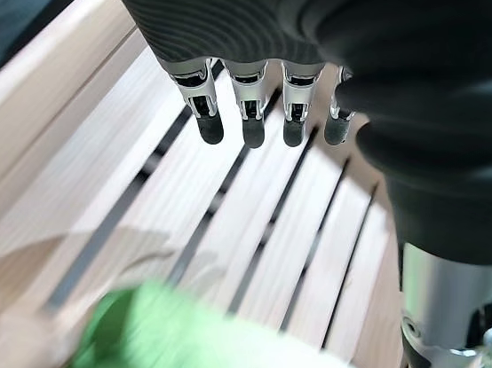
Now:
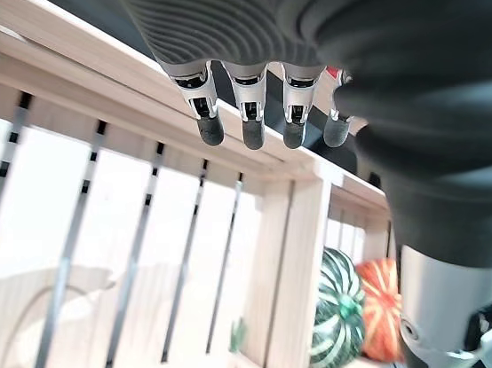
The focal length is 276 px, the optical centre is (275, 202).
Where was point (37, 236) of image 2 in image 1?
[183, 185]
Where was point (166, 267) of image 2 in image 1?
[278, 271]
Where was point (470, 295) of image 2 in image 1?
on the gripper
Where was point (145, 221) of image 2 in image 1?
[273, 210]
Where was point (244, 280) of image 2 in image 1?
[351, 325]
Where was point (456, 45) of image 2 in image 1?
on the gripper
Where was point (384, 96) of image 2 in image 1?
on the gripper
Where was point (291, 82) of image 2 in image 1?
on the gripper
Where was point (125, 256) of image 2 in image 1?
[246, 240]
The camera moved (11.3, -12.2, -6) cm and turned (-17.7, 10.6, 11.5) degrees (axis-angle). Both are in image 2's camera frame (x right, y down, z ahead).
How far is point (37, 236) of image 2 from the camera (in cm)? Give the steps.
Match in image 1: (183, 185)
Lens distortion: small
Without the rotation = (183, 185) rotated by (17.7, -10.6, -11.5) degrees = (102, 118)
Shift in y = 118 - 236 = -118 px
Pixels from centre = 118 - 202 = -84 px
Depth = (focal length · move down - pixels from centre · move ahead) / shift = (276 · (-12.2) - (-84) · (-6)) / (-118) = (-3367.2 - 504) / (-118) = -3871.2 / (-118) = 32.8 cm
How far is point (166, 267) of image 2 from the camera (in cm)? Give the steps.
Match in image 1: (278, 271)
Lens distortion: small
Without the rotation = (278, 271) rotated by (17.7, -10.6, -11.5) degrees = (232, 188)
Shift in y = 188 - 267 = -79 px
Pixels from centre = 188 - 202 = -14 px
Depth = (focal length · move down - pixels from centre · move ahead) / shift = (276 · (-12.2) - (-14) · (-6)) / (-79) = (-3367.2 - 84) / (-79) = -3451.2 / (-79) = 43.7 cm
